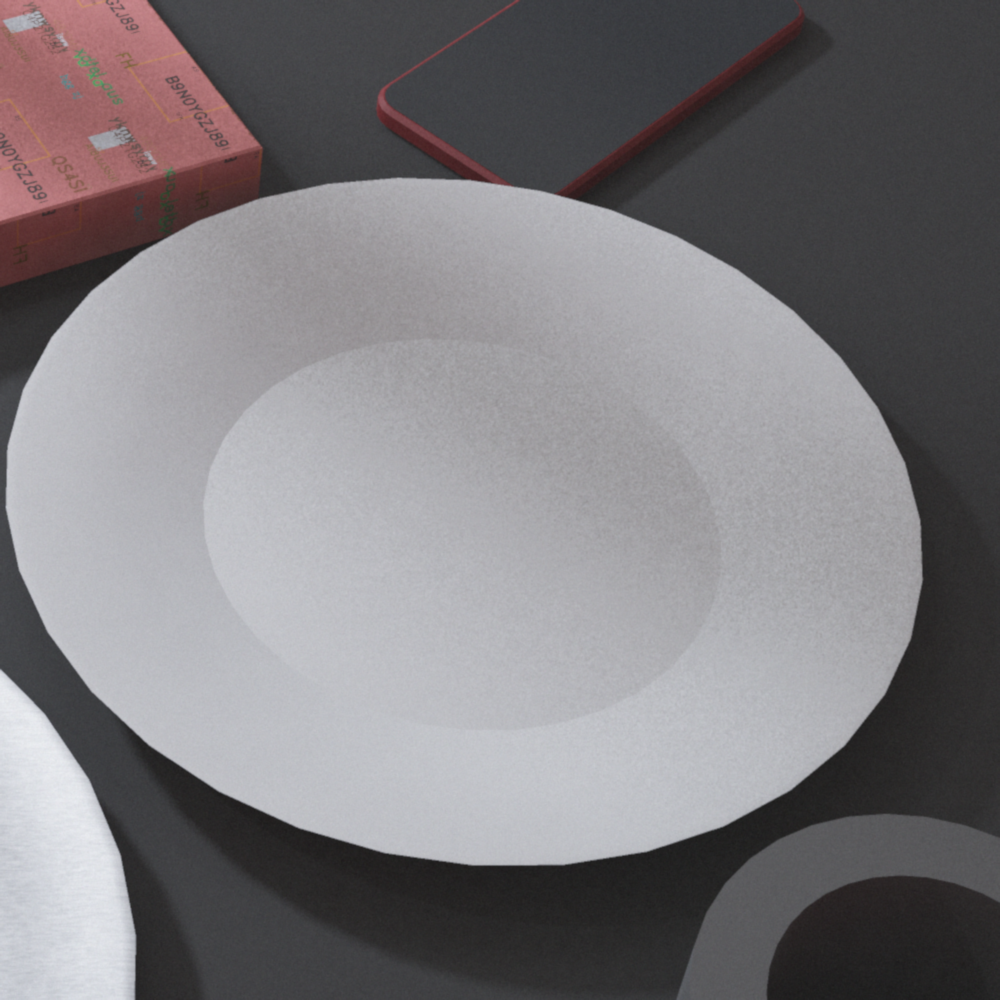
Prompt: What's the camera depth reading for the point at x=364, y=435?
Response: Approximately 78.5 cm

Prompt: Depth reading at the phone at pixel x=577, y=84?
Response: Approximately 89.7 cm

Prompt: Camera distance of the plate at pixel x=464, y=522?
Response: Approximately 76.8 cm

Prompt: Along the viewing direction, how far away is the point at x=878, y=675?
Response: Approximately 73.0 cm

